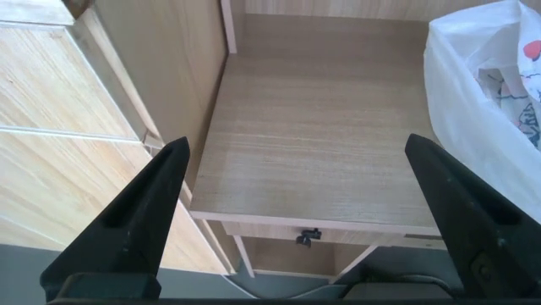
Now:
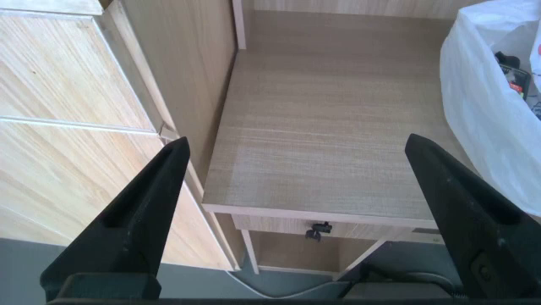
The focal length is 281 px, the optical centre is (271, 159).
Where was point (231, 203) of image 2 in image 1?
[219, 210]
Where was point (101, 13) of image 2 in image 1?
[72, 23]
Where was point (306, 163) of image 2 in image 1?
[295, 168]
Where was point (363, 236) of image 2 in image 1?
[354, 242]
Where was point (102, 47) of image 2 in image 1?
[78, 57]
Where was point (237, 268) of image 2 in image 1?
[233, 272]
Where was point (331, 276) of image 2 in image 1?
[328, 279]
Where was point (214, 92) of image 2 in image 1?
[203, 98]
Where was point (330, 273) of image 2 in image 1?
[326, 276]
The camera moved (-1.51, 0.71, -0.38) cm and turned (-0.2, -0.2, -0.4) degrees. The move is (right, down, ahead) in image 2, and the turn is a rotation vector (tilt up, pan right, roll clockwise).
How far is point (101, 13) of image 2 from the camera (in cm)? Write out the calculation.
Same point in image 1: (72, 23)
Lens distortion: small
With the camera's turn undone = (72, 23) rotated by (0.2, 0.2, 0.4) degrees = (74, 21)
Shift in x = 74 - 101 = -27 px
Pixels from centre = 74 - 271 = -197 px
Depth = (focal length * move right - pixels from centre * move ahead) / shift = (281 * (-1.51) - (-197) * (-0.38)) / (-27) = (-424.31 - 74.86) / (-27) = -499.17 / (-27) = 18.5 cm
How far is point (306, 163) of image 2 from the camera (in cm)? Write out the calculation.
Same point in image 1: (295, 168)
Lens distortion: small
With the camera's turn undone = (295, 168) rotated by (0.2, 0.2, 0.4) degrees = (296, 167)
Shift in x = 296 - 306 = -10 px
Pixels from centre = 296 - 271 = 25 px
Depth = (focal length * move right - pixels from centre * move ahead) / shift = (281 * (-1.51) - 25 * (-0.38)) / (-10) = (-424.31 - (-9.5)) / (-10) = -414.81 / (-10) = 41.5 cm
